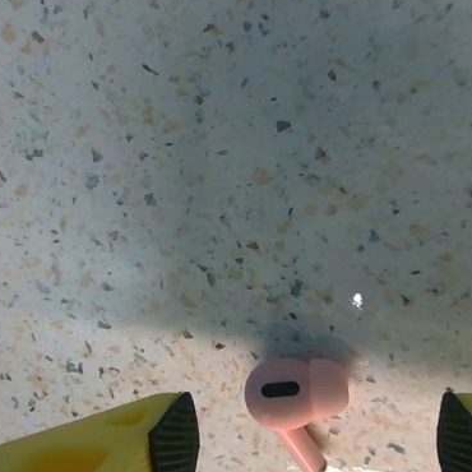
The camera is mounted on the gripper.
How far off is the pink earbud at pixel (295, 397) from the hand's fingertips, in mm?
12 millimetres
